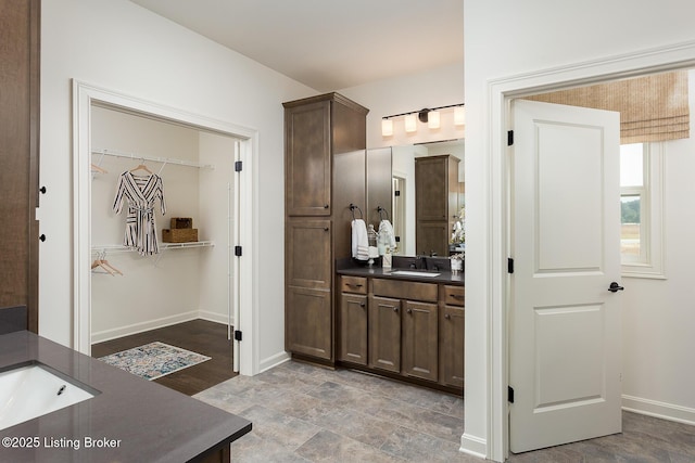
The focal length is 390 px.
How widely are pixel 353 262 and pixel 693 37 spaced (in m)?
2.76

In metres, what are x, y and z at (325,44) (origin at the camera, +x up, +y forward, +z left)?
(1.51, 3.12, 0.18)

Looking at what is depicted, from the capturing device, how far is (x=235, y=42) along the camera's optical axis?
3.09 meters

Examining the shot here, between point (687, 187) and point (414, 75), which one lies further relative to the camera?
point (414, 75)

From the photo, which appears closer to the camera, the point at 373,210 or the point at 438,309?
the point at 438,309

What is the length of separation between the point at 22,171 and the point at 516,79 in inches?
90.4

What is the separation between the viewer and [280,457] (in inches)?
86.3

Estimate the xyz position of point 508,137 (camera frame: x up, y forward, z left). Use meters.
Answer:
(0.55, 2.23, -0.93)

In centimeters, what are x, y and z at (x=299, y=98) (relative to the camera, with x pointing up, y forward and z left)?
(138, 398, 50)

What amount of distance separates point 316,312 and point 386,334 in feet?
2.30

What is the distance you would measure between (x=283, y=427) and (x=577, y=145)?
2550 millimetres

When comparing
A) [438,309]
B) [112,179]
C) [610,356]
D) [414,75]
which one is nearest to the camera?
[610,356]

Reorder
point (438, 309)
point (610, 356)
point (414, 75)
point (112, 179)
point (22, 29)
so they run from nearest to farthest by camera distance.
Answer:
point (22, 29) → point (610, 356) → point (438, 309) → point (414, 75) → point (112, 179)

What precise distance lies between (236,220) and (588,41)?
9.32ft

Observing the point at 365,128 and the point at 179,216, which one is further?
the point at 179,216

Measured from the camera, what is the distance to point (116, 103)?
2412 mm

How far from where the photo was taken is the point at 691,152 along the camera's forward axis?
2.54 metres

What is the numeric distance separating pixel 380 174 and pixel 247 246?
1.50 meters

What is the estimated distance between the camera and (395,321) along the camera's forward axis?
10.5 ft

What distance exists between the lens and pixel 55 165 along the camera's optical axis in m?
2.12

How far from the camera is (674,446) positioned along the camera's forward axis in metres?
2.30

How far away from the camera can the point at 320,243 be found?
354 cm

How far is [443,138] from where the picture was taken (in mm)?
3605
